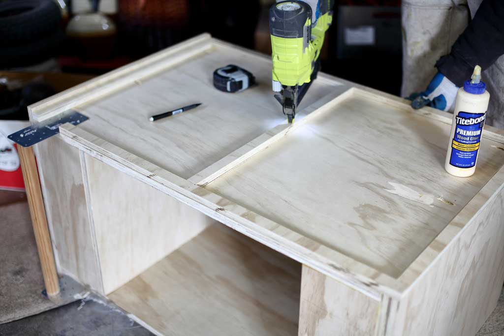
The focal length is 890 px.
Measured from the camera, the black tape measure case at (233, 79) sits behind the titebond glue bottle at (467, 126) by 1 ft.
Along the camera's viewing axis, pixel (309, 175) is 6 ft out.
Comparing the black pencil at (173, 112) with pixel (424, 231), the object at greater depth is the black pencil at (173, 112).
In this image, the depth of the blue glove at (436, 95) is roughly 6 ft.
The depth of pixel (430, 22) is 7 ft.
